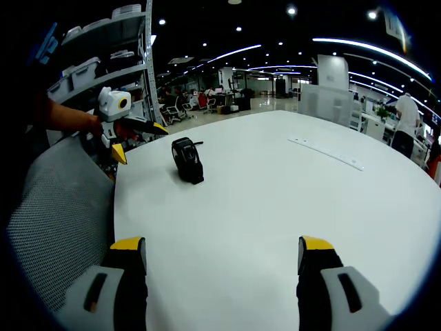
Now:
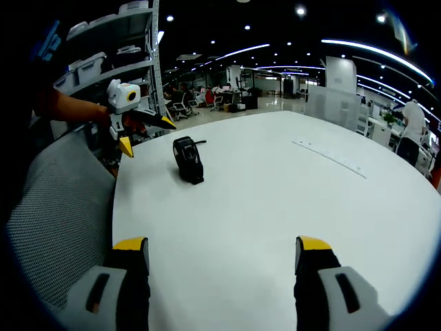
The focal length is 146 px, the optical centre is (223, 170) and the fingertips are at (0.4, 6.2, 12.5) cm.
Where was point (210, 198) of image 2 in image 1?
[209, 198]
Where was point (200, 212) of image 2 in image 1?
[202, 210]
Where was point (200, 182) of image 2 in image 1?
[200, 181]
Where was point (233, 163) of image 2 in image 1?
[231, 162]
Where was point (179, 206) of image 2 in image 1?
[180, 206]
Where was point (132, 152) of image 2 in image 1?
[125, 159]
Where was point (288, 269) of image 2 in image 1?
[290, 269]
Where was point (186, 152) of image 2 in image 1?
[185, 152]
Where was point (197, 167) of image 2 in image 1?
[196, 167]
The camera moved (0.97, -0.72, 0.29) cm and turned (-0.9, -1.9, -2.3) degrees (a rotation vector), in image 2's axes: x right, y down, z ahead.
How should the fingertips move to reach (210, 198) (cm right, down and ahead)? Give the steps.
Match in image 1: (209, 198)
Lens distortion: small
With the camera's turn undone = (209, 198) rotated by (0.9, 1.9, 2.3) degrees = (213, 195)
Shift in x = 213 - 210 = 3 px, too small to triangulate
Depth by eye ≈ 27.3 cm
Right of the camera = (x - centre x) * depth / focal length = (210 - 223) * 27.3 / 146 = -2.4 cm
Down from the camera = (y - centre y) * depth / focal length = (198 - 170) * 27.3 / 146 = 5.2 cm
From the fingertips = (right, down, depth) - fingertips = (-2.4, 5.2, 27.3) - (0.4, 6.2, 12.5) = (-2.8, -1.0, 14.8) cm
Between the fingers? no
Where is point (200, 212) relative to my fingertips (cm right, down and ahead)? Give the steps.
Match in image 1: (202, 210)
Lens distortion: small
With the camera's turn undone = (202, 210) rotated by (0.9, 1.9, 2.3) degrees = (205, 207)
Shift in x = 205 - 200 = 5 px, too small to triangulate
Depth by eye ≈ 24.4 cm
Right of the camera ≈ -3.9 cm
Down from the camera ≈ 7.2 cm
From the fingertips = (right, down, depth) - fingertips = (-3.9, 7.2, 24.4) - (0.4, 6.2, 12.5) = (-4.3, 1.0, 11.9) cm
Between the fingers? no
